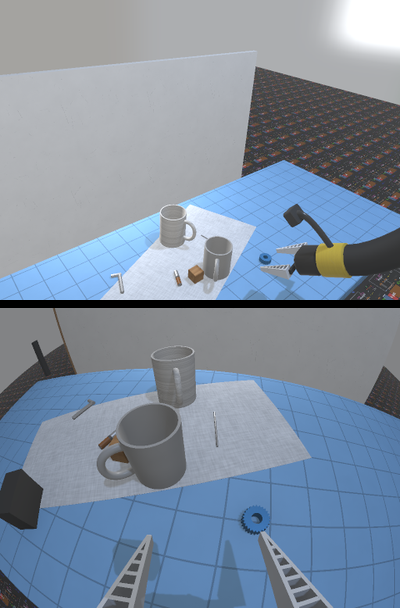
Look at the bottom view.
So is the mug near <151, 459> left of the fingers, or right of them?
left
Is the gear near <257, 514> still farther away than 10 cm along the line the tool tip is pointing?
Nope.
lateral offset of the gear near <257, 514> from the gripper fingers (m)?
right: 0.062
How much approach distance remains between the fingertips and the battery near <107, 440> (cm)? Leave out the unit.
16.5
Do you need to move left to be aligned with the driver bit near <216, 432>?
Nope.
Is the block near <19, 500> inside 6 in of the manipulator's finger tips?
Nope.
